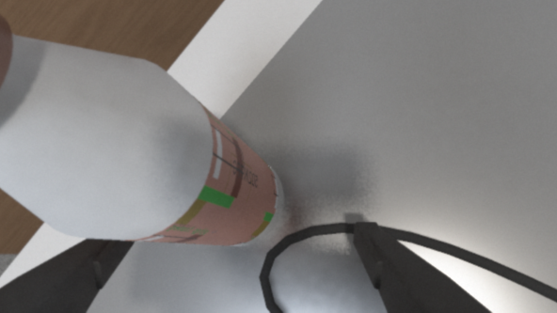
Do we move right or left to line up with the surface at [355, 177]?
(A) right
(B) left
(A) right
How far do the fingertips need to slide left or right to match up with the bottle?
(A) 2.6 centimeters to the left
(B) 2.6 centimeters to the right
(A) 2.6 centimeters to the left
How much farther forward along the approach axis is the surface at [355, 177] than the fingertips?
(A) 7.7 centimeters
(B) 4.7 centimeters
(B) 4.7 centimeters
